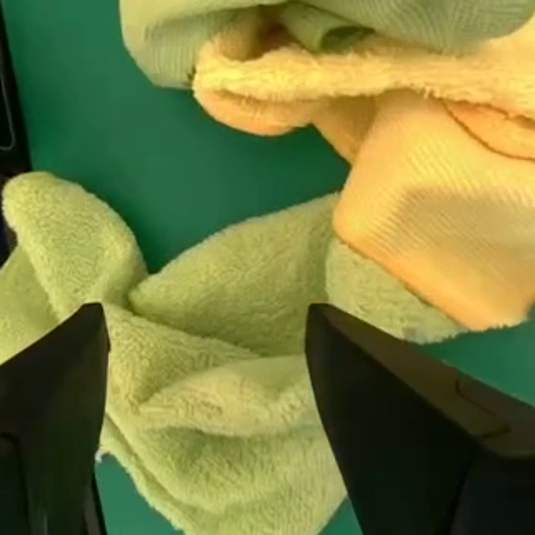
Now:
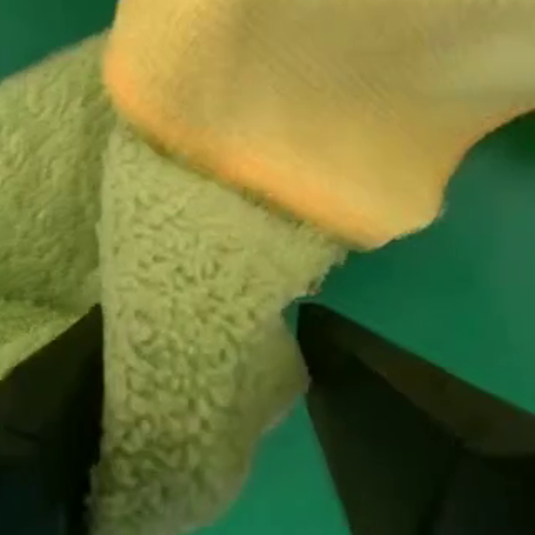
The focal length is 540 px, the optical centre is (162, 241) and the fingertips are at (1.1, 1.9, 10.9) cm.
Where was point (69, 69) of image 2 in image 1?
[304, 213]
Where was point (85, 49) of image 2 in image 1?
[314, 204]
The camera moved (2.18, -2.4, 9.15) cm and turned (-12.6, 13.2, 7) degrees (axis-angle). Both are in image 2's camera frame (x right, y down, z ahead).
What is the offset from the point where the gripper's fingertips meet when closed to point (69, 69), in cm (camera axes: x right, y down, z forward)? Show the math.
Same point in image 1: (304, 213)
Lens distortion: small
Corrected for the turn = (304, 213) rotated by (12.6, -13.2, -7) degrees = (167, 83)
Parallax in x = 167 - 69 = 98 px
Pixels from centre = 167 - 162 = 5 px
Depth = (focal length * move right - pixels from centre * move ahead) / parallax = (540 * 2.18 - 5 * 9.15) / 98 = (1177.2 - 45.75) / 98 = 1131.45 / 98 = 11.5 cm
Right of the camera = (x - centre x) * depth / focal length = (69 - 162) * 11.5 / 540 = -2.0 cm
Down from the camera = (y - centre y) * depth / focal length = (69 - 241) * 11.5 / 540 = -3.7 cm
From the fingertips = (right, down, depth) - fingertips = (-2.0, -3.7, 11.5) - (1.1, 1.9, 10.9) = (-3.1, -5.6, 0.6) cm
Would the fingertips close on that exact spot? no
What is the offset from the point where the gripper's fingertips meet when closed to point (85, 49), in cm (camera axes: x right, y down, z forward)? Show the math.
Same point in image 1: (314, 204)
Lens distortion: small
Corrected for the turn = (314, 204) rotated by (12.6, -13.2, -7) degrees = (176, 73)
Parallax in x = 176 - 85 = 91 px
Pixels from centre = 176 - 162 = 14 px
Depth = (focal length * move right - pixels from centre * move ahead) / parallax = (540 * 2.18 - 14 * 9.15) / 91 = (1177.2 - 128.1) / 91 = 1049.1 / 91 = 11.5 cm
Right of the camera = (x - centre x) * depth / focal length = (85 - 162) * 11.5 / 540 = -1.6 cm
Down from the camera = (y - centre y) * depth / focal length = (49 - 241) * 11.5 / 540 = -4.1 cm
From the fingertips = (right, down, depth) - fingertips = (-1.6, -4.1, 11.5) - (1.1, 1.9, 10.9) = (-2.7, -6.0, 0.6) cm
Would the fingertips close on that exact spot? no
